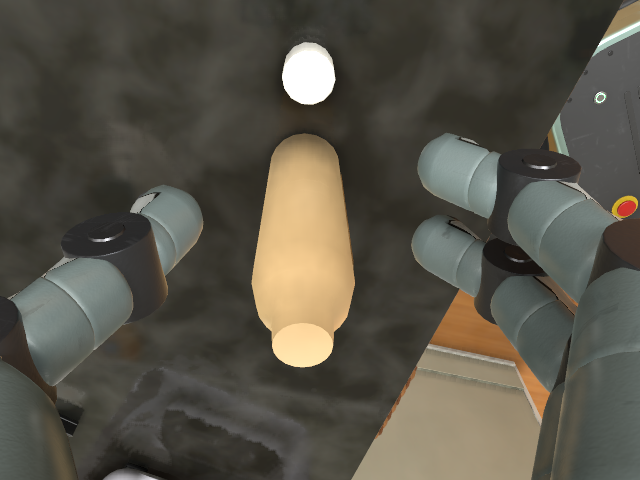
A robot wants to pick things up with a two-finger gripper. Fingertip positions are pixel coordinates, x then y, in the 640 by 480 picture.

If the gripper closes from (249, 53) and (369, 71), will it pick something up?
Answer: Yes

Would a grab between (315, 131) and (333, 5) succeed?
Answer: No

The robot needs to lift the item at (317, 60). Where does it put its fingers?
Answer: [[269, 65], [348, 68]]

